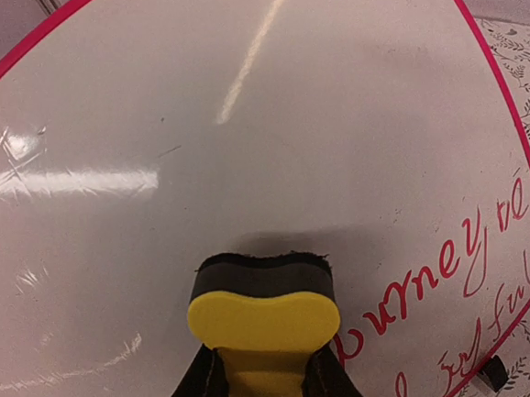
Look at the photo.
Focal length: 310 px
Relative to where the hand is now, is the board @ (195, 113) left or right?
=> Left
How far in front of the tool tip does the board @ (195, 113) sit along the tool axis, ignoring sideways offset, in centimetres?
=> 3.9cm
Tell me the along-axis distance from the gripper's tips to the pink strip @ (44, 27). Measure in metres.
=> 0.038m
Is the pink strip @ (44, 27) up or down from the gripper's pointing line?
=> Up
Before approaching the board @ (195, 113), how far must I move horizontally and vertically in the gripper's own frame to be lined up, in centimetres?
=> 2.3cm left, 6.5cm up
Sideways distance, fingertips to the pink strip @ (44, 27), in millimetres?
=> 79mm left
